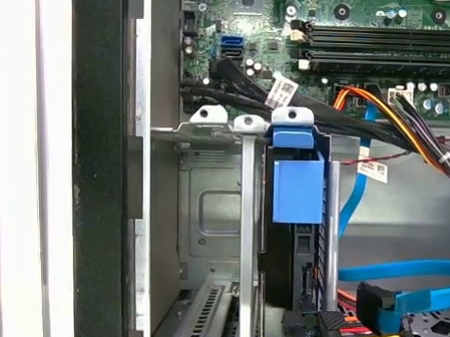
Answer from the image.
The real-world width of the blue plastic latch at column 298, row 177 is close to 2.1 centimetres.
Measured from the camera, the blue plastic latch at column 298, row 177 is 16.6 centimetres away.
